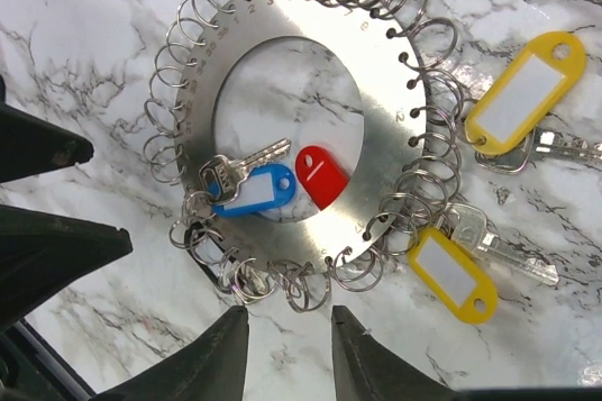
Question: Should I advise someone starting from the blue tag near column 270, row 188 to search to the left in the image for the silver key near column 484, row 244?
Answer: No.

Question: Suppose the yellow tag near column 548, row 66 and the red tag near column 319, row 173 switched positions. On which side of the red tag near column 319, row 173 would the yellow tag near column 548, row 66 then be, right or left?
Answer: Left.

Question: If the camera were centred on the yellow tag near column 548, row 66 and should pan to centre the red tag near column 319, row 173, which pan direction would be an error, left or right?
Answer: Right.

Question: Dragging the silver key near column 484, row 244 to the right in the image: away from the centre or toward the centre?
Answer: Away from the centre.

